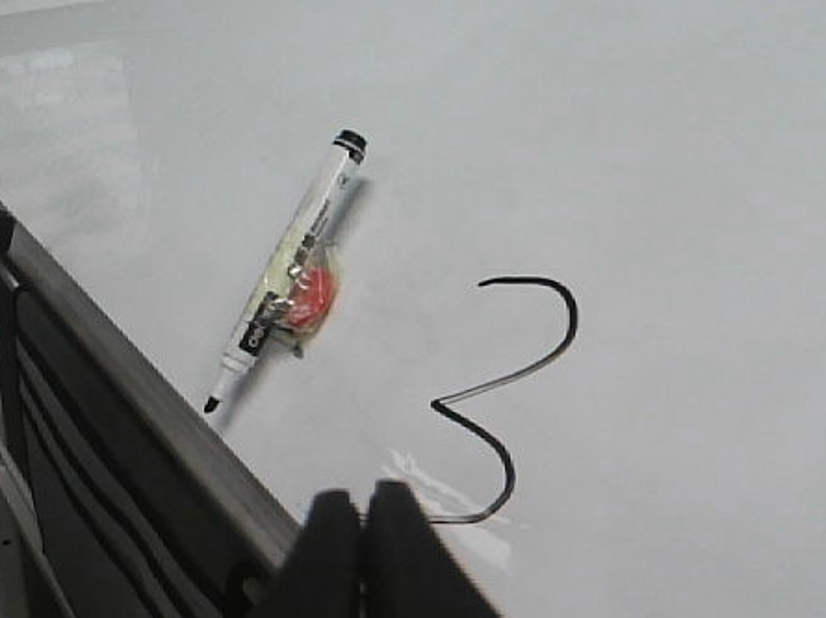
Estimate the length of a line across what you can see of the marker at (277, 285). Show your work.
Actual span ≈ 14.0 cm
Opposite edges: (209, 412), (358, 135)
Apparent span = sqrt((358 - 209)^2 + (412 - 135)^2) = 315 px
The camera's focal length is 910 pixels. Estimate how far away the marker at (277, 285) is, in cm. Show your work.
Distance = focal length * actual span / apparent span = 910 * 14.0 / 315 = 40.4 cm
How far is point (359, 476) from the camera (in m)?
0.354
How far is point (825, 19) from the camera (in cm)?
32.9
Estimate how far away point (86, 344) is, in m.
0.496
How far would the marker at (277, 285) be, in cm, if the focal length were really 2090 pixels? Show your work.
Distance = focal length * actual span / apparent span = 2090 * 14.0 / 315 = 92.9 cm
